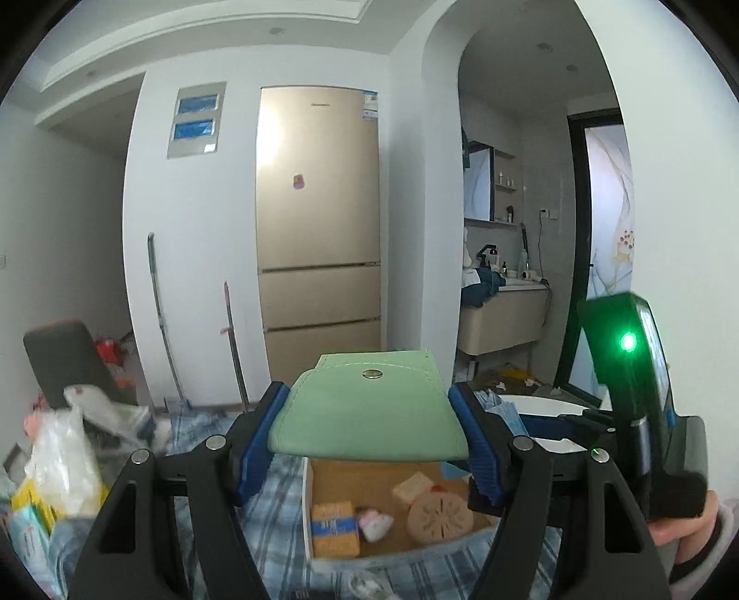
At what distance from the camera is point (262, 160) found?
959 mm

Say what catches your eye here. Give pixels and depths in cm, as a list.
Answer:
- small white plush (376, 524): 27.3 cm
- round tan disc (440, 519): 26.9 cm
- pale green soft pouch (365, 406): 11.0 cm
- box (307, 508): 28.8 cm
- orange-and-blue pack (335, 529): 26.5 cm

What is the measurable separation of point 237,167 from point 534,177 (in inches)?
85.58

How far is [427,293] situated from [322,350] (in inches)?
23.49

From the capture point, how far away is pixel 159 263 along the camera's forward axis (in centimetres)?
131.8

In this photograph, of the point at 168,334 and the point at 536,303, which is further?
the point at 536,303

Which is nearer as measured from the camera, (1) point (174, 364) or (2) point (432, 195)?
(2) point (432, 195)

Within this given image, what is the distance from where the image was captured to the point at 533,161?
5.923 ft

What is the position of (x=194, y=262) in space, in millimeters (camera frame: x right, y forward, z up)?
(-1008, 1393, 283)

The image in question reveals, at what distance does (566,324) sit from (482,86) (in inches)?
75.65

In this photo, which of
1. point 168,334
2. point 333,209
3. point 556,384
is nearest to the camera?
point 333,209

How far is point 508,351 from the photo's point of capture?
225.7 cm

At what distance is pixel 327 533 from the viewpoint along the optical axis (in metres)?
0.258

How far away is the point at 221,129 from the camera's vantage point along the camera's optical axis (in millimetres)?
1237

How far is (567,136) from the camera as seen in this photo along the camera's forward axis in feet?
4.693

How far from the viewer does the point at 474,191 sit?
6.578ft

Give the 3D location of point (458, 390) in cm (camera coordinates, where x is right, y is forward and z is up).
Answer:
(3.5, 10.3, -3.1)

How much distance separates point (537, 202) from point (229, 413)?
2779mm
